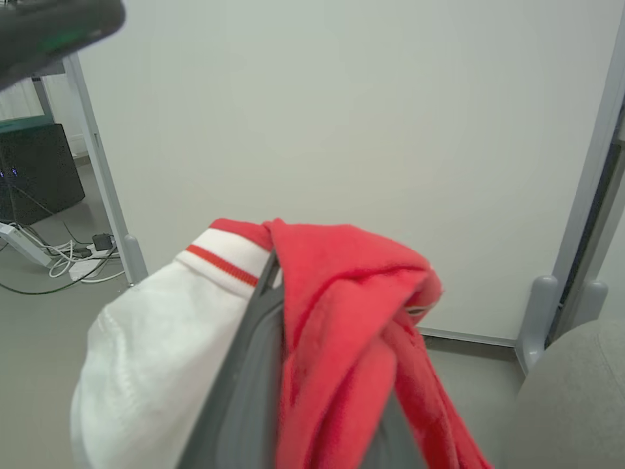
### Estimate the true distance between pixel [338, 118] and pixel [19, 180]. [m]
1.833 meters

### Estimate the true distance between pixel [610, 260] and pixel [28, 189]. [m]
2.305 meters

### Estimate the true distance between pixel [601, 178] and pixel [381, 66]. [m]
0.399 meters

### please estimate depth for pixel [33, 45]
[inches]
3.8 inches

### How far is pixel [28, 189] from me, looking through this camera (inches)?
63.3 inches

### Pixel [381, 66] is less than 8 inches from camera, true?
no

